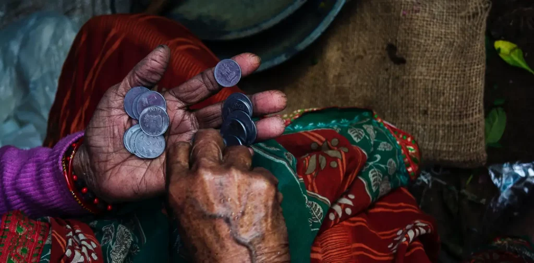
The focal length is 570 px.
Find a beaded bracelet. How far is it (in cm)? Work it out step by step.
Location: (80, 183)
Endpoints: (65, 152), (95, 213)
Size in pixels = √((95 - 65)² + (213 - 152)²) = 68 px
Physical size ≈ 5.7 cm
Distance from the camera = focal length × physical size / size in pixels = 570 × 5.7 / 68 = 47.8 cm
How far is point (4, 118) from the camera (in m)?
0.64
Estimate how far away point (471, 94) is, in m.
0.68
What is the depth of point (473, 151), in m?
0.68
